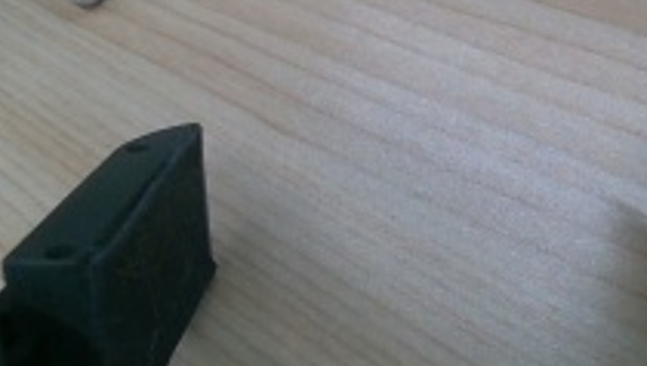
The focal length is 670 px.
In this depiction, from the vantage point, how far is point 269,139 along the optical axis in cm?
11.6

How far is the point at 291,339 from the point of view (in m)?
0.103

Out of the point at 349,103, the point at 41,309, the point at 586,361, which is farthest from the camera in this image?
the point at 349,103

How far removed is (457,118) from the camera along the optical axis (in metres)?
0.115

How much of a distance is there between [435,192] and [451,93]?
0.76 inches

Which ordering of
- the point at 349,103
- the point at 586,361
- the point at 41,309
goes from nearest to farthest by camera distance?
the point at 41,309
the point at 586,361
the point at 349,103

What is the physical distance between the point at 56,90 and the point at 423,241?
7.1cm

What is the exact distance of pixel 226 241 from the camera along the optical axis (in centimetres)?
11.0

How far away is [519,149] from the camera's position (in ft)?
0.366

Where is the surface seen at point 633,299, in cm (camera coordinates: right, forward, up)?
(4.7, 10.0, -1.8)

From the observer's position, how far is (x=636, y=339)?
98 millimetres

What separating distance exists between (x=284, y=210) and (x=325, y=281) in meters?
0.014

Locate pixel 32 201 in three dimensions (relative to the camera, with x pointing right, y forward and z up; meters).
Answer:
(-0.047, 0.115, -0.003)

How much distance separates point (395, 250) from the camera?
4.20 inches

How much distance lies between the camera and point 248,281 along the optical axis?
0.107 m

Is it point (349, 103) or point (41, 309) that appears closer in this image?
point (41, 309)

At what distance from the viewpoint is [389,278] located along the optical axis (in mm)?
105

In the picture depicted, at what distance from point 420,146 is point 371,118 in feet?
0.033

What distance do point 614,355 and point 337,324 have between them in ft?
0.135

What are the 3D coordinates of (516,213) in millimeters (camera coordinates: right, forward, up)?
(31, 107, -5)

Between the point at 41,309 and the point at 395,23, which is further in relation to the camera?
the point at 395,23

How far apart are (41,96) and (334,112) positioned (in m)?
0.053

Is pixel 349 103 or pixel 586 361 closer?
pixel 586 361
